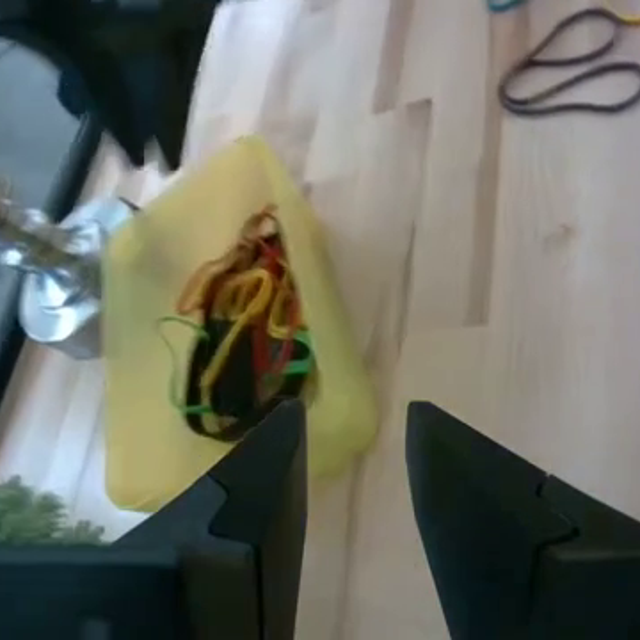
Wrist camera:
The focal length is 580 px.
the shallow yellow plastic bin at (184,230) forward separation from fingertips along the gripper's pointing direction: 27.3 centimetres.
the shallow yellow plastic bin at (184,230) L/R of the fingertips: Left.
